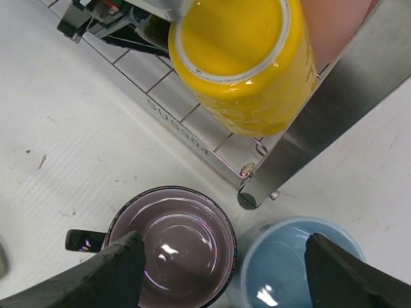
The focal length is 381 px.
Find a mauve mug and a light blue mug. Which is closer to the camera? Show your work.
Mauve mug: pixel (173, 253), depth ≈ 32.9 cm
Light blue mug: pixel (286, 286), depth ≈ 28.7 cm
Compare the depths: 28.7 < 32.9
Closer: light blue mug
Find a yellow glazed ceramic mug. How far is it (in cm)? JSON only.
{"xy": [242, 47], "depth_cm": 22.1}
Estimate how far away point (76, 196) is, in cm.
34.3
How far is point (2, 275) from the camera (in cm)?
32.1
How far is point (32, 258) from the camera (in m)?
0.331
